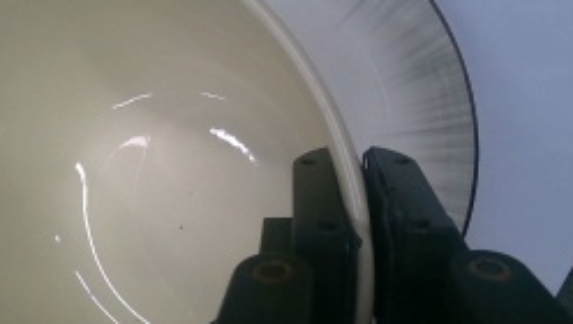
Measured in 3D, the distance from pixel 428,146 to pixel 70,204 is 11.9 cm.
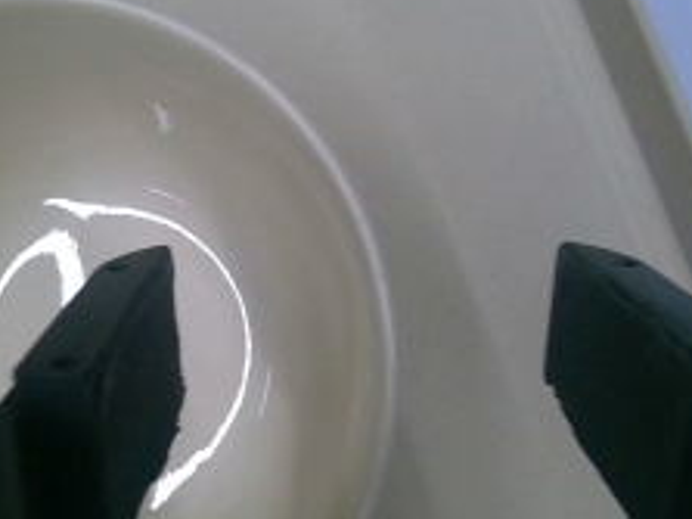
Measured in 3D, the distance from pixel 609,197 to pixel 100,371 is 13.9 cm.
